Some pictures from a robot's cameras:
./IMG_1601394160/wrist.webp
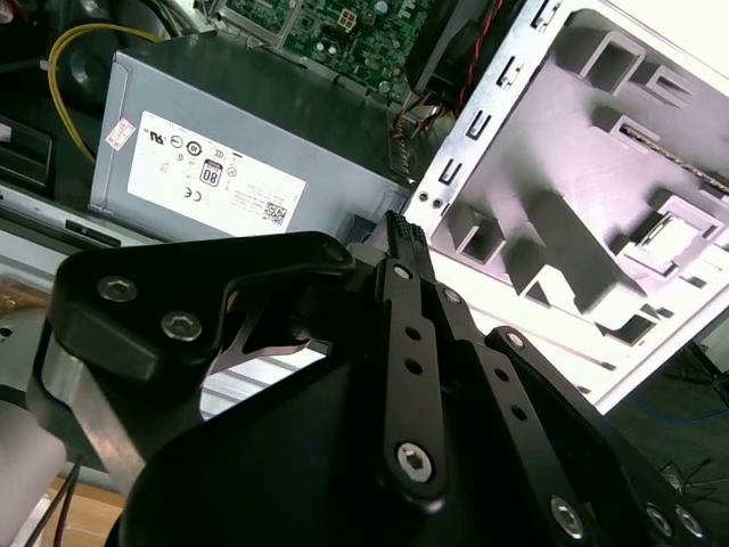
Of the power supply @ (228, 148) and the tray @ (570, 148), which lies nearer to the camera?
The power supply.
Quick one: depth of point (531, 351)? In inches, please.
Roughly 4.5 inches.
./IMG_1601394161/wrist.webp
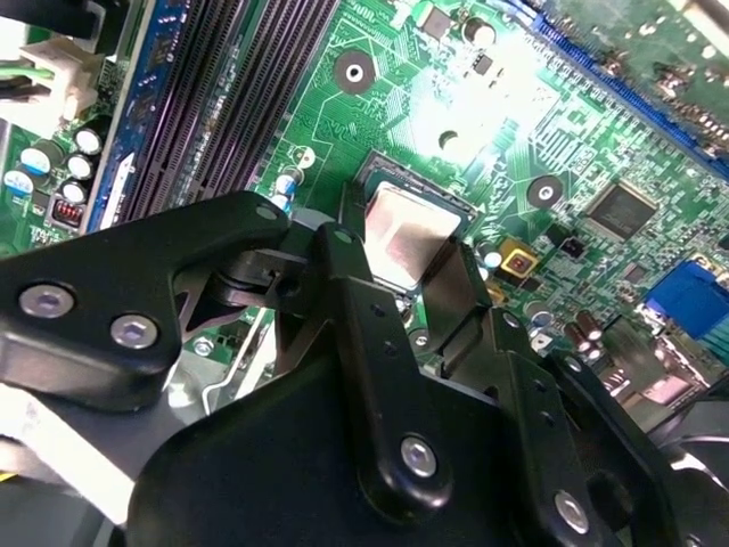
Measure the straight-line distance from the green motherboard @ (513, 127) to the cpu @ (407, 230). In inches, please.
Roughly 1.8 inches.
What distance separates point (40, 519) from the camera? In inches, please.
Roughly 8.0 inches.
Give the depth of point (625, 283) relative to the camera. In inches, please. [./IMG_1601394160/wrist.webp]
Roughly 10.0 inches.
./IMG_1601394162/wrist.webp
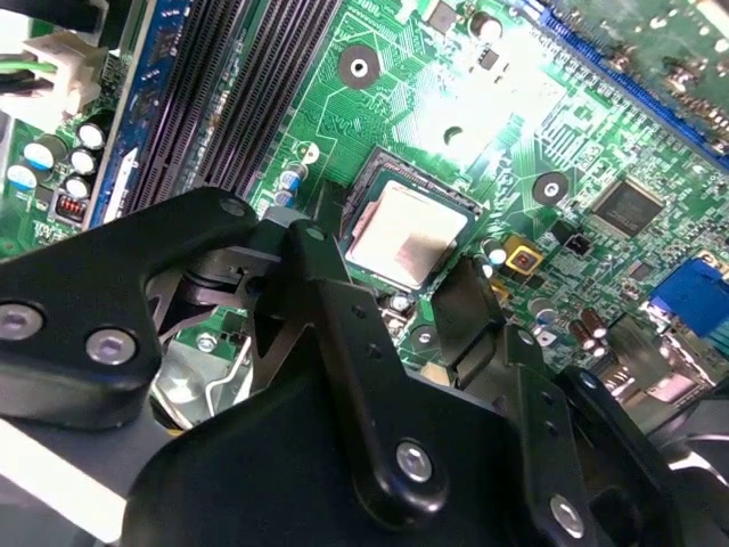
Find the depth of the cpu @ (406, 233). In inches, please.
Roughly 6.0 inches.
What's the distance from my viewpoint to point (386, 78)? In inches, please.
Roughly 5.2 inches.
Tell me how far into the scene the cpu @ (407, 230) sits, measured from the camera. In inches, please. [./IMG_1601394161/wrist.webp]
Roughly 5.9 inches.
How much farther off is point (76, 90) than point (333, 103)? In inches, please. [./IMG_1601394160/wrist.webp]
Roughly 2.2 inches.
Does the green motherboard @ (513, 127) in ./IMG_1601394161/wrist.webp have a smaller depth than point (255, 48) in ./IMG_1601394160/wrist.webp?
Yes.
